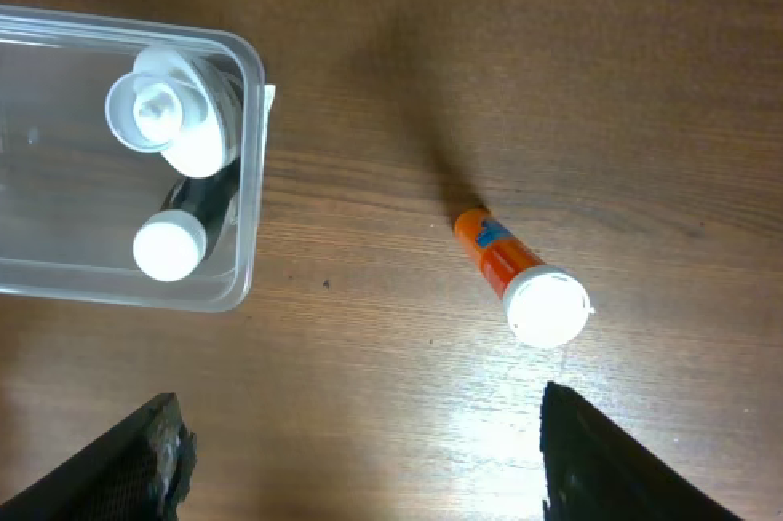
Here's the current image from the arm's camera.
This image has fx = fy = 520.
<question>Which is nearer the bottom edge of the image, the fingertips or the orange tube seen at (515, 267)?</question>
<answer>The fingertips</answer>
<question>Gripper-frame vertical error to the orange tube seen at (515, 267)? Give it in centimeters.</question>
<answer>Down 4 cm</answer>
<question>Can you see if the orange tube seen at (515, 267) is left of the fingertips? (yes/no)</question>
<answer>No</answer>
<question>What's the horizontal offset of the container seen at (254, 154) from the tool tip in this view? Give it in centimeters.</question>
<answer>Left 4 cm</answer>
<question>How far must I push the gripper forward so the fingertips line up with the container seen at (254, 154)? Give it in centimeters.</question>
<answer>16 cm</answer>
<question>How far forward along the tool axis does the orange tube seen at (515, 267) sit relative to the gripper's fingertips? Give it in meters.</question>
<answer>0.14 m</answer>
